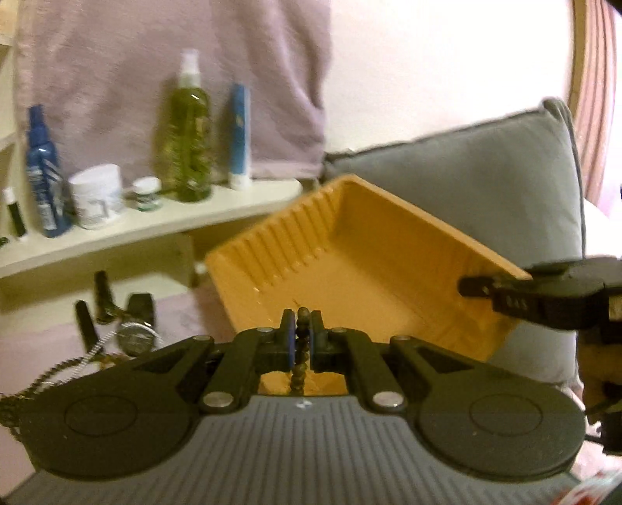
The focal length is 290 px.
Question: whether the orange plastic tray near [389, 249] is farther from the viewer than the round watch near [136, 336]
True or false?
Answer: true

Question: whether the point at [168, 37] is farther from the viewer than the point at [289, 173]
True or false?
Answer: false

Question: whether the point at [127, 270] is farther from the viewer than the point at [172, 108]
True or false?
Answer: true

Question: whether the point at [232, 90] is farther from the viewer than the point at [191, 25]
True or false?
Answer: true

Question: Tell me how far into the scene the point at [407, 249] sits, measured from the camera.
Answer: 29.1 cm

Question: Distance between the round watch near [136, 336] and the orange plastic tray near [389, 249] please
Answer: 28.5 cm

